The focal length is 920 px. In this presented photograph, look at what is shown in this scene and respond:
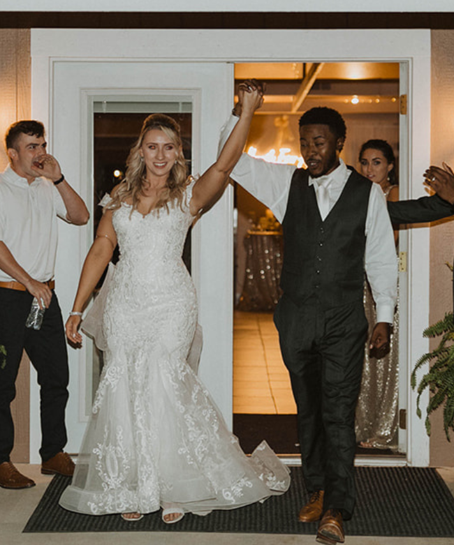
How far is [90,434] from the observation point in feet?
15.0

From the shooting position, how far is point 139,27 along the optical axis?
5.32 m

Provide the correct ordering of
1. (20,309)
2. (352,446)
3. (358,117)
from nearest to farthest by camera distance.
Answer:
1. (352,446)
2. (20,309)
3. (358,117)

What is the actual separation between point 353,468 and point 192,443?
789 mm

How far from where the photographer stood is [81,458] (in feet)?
15.3

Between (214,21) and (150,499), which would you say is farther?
(214,21)

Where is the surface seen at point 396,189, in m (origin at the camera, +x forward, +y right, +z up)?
(6.56, 1.22, 0.60)

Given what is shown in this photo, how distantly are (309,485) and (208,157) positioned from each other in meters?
2.00

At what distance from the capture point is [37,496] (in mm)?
4873

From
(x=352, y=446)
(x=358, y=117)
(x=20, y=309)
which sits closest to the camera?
(x=352, y=446)

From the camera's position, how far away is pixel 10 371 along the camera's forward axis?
507cm

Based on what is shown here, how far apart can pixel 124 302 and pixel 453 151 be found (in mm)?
2142

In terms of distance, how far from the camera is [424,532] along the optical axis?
435 centimetres

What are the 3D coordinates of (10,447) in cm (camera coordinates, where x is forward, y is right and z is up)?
(511, -119, -96)

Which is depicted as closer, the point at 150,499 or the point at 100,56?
the point at 150,499

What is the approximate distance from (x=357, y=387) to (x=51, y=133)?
7.87 ft

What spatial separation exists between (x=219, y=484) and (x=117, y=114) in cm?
228

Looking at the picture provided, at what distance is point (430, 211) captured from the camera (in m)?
4.47

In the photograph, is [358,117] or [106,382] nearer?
[106,382]

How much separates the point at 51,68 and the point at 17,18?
35cm

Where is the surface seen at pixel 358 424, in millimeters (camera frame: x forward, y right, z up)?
(5712, 813, -936)

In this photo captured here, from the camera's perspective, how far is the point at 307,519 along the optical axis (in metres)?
4.44

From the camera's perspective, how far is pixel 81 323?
484 cm
